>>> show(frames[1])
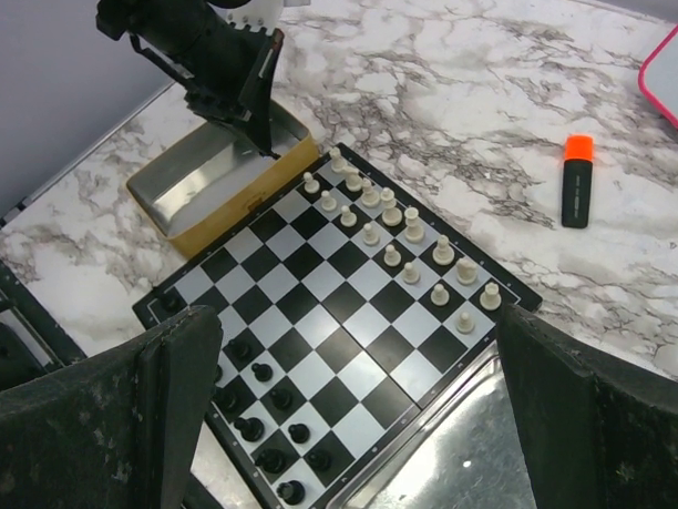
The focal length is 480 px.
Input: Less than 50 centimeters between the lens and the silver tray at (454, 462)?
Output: yes
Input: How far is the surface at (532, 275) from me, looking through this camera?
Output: I'd say 43.2 centimeters.
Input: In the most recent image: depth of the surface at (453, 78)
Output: It's about 58.1 centimeters away.
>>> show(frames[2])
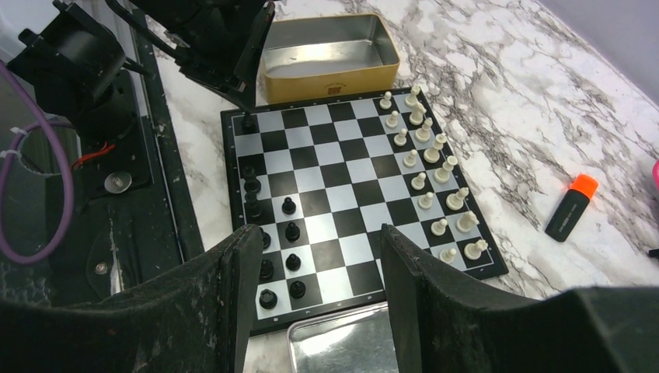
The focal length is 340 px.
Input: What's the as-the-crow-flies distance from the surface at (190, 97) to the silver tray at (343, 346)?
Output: Looks like 37.8 centimeters.
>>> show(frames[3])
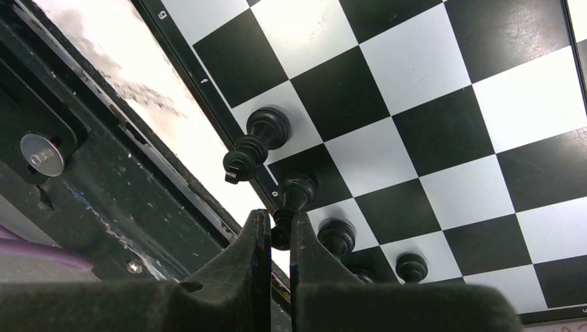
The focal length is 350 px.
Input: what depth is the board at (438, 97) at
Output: Roughly 13.6 centimeters from the viewpoint.
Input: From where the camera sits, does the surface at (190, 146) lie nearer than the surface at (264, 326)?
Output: no
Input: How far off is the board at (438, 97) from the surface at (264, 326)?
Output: Roughly 10.4 centimeters in a straight line.
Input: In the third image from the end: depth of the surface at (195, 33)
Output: 38.7 centimeters from the camera.
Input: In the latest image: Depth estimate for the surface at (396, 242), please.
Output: Its depth is about 17.6 centimeters.
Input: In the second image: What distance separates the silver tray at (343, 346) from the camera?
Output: Roughly 32.6 centimeters.
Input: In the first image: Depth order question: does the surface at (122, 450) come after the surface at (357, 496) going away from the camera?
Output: no
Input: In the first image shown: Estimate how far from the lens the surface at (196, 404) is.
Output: I'd estimate 13.3 centimeters.
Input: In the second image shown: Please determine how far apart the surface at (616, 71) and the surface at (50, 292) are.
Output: Best guess: 85.8 centimeters.
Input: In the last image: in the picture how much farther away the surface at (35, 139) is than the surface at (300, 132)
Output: The surface at (35, 139) is farther by 5.7 centimeters.
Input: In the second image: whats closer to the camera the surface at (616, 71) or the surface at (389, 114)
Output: Closer: the surface at (389, 114)
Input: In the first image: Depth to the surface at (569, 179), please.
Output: It's roughly 45.8 centimeters from the lens.
